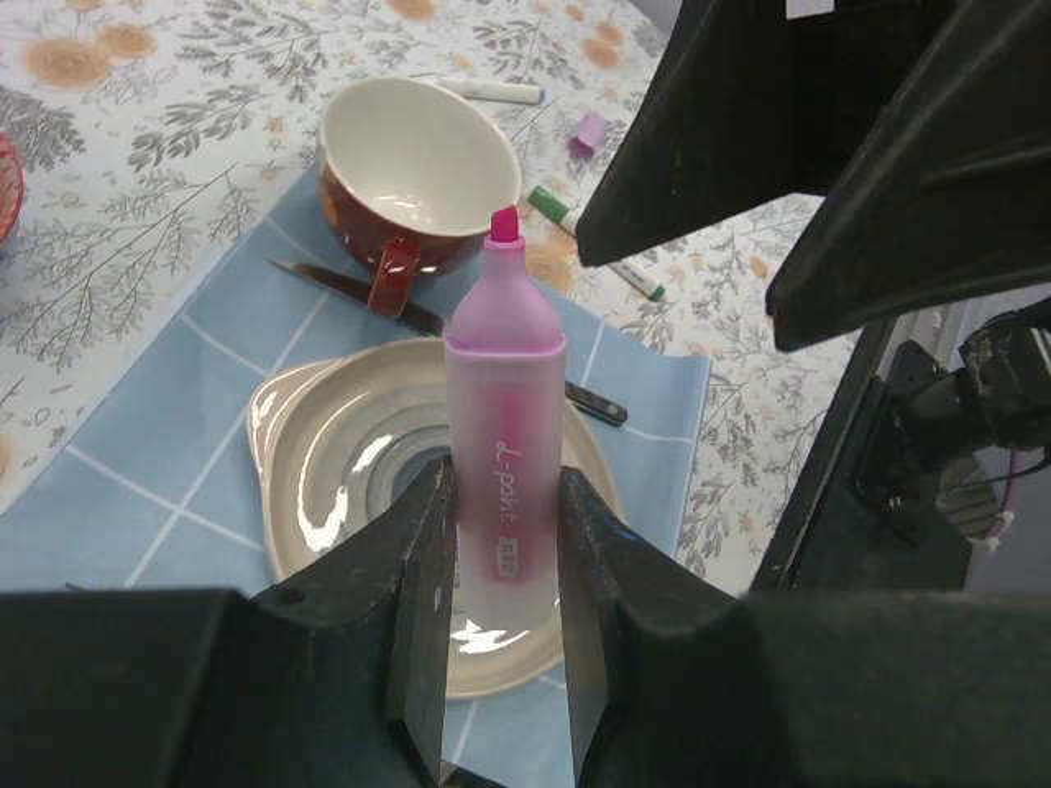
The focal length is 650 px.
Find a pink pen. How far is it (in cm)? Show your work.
Position in the image: (504, 340)
Opposite edges: (450, 419), (562, 419)
Size in pixels = 562 - 450 = 112 px
Real size ≈ 2.2 cm
Distance = focal length × real size / size in pixels = 650 × 2.2 / 112 = 12.8 cm
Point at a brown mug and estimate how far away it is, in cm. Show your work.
Position in the image: (417, 171)
Opposite edges: (368, 79), (458, 263)
Size in pixels = √((458 - 368)² + (263 - 79)²) = 205 px
Real size ≈ 11.3 cm
Distance = focal length × real size / size in pixels = 650 × 11.3 / 205 = 35.8 cm
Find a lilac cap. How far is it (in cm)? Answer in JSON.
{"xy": [588, 138], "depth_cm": 51.4}
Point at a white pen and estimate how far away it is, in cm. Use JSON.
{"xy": [486, 89], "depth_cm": 50.3}
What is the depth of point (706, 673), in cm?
4.3
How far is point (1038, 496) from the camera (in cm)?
56.3
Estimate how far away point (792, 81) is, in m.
0.186
